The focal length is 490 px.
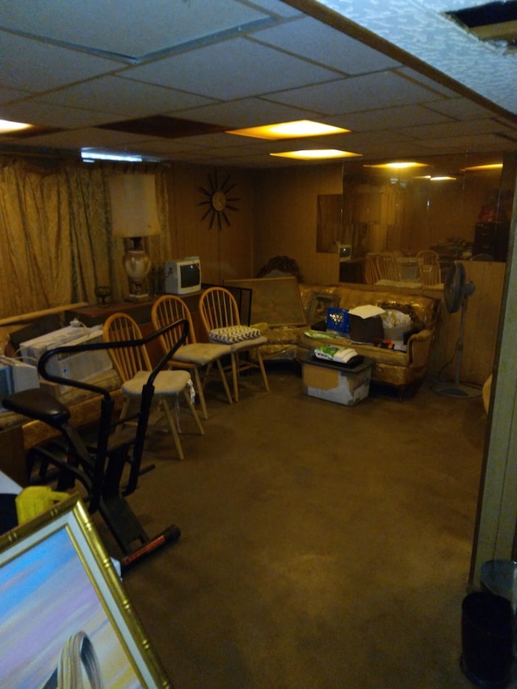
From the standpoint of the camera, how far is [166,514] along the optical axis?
2.70 m

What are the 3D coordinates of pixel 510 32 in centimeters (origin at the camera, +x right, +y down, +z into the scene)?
(57, -71, 111)

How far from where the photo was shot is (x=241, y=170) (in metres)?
5.63

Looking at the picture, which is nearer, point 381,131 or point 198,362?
point 381,131

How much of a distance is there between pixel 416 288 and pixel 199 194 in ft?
7.97

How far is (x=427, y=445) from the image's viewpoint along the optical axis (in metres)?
3.48

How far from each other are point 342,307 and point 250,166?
6.11 feet

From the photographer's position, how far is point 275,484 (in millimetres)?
2988

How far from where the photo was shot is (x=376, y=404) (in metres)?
4.25

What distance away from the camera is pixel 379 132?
306cm

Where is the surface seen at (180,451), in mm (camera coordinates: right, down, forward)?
(-524, 717, 3297)

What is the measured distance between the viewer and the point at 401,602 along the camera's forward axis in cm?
209

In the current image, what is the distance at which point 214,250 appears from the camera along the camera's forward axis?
5465mm

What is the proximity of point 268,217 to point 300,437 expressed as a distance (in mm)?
3116

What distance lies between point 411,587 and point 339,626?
16.1 inches

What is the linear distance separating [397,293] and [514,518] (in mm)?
3175

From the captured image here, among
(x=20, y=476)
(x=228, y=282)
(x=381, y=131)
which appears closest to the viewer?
(x=20, y=476)

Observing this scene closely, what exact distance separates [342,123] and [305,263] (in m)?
2.91

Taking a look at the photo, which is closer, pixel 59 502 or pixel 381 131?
pixel 59 502

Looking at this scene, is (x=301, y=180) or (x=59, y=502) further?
(x=301, y=180)

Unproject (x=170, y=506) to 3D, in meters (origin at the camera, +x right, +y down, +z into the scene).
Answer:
(-0.50, 0.92, 2.79)

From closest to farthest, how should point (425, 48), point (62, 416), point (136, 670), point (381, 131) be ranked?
1. point (136, 670)
2. point (425, 48)
3. point (62, 416)
4. point (381, 131)

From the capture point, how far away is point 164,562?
7.67 feet
